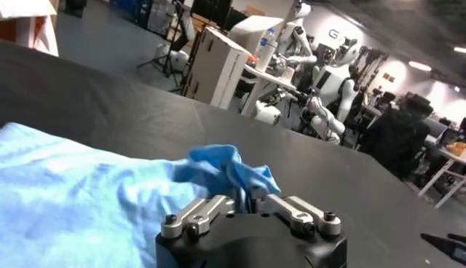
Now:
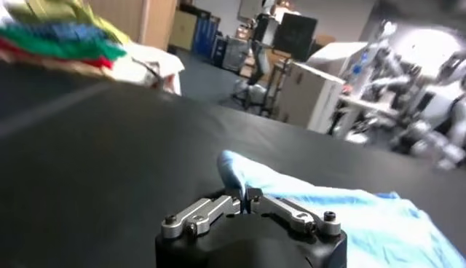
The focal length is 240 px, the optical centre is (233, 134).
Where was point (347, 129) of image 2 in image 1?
[255, 99]
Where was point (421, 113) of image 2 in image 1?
[319, 90]
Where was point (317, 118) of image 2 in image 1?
[222, 87]
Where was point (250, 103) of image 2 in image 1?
[172, 70]
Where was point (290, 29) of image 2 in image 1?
out of view
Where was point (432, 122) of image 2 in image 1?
[327, 99]
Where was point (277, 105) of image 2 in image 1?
[191, 73]
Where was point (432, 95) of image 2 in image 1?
[328, 75]
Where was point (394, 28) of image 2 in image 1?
[309, 8]
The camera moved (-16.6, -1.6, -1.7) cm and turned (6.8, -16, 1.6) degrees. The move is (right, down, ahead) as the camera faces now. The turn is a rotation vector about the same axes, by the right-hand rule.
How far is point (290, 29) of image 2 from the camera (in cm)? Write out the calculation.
Same point in image 1: out of view, so can't triangulate
Depth: about 208.0 cm
